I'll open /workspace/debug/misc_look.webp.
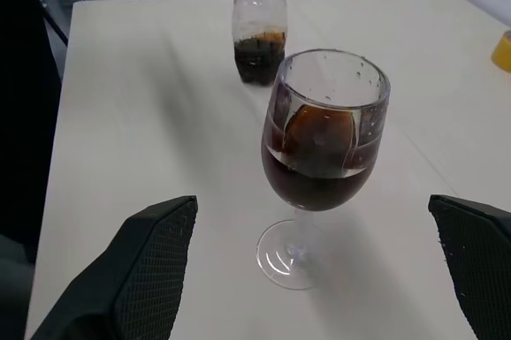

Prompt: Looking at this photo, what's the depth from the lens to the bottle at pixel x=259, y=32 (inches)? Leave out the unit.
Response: 16.0

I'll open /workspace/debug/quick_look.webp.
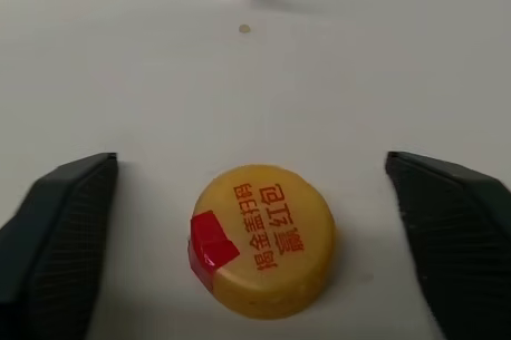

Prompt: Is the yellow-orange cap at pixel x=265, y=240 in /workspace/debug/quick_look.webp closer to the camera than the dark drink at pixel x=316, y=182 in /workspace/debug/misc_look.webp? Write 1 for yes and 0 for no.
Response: 1

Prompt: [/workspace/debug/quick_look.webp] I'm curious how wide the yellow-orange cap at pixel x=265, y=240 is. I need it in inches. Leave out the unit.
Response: 1.1

